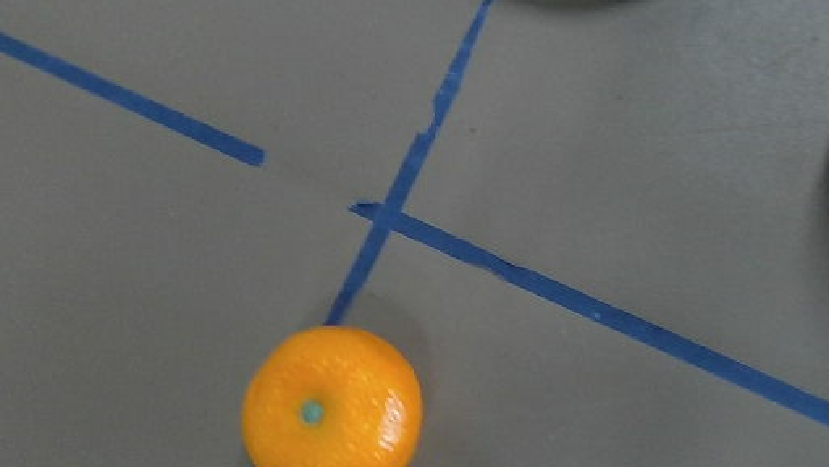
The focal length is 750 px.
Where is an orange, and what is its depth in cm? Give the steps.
Pixel: (332, 416)
Opposite edges: (243, 414), (420, 414)
Span in the image = 420 − 243 = 177 px
Physical span ≈ 7.3 cm
Depth = focal length × physical span / span in the image = 750 × 7.3 / 177 = 30.9 cm
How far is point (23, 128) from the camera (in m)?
0.395
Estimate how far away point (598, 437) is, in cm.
34.0
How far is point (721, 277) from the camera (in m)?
0.348
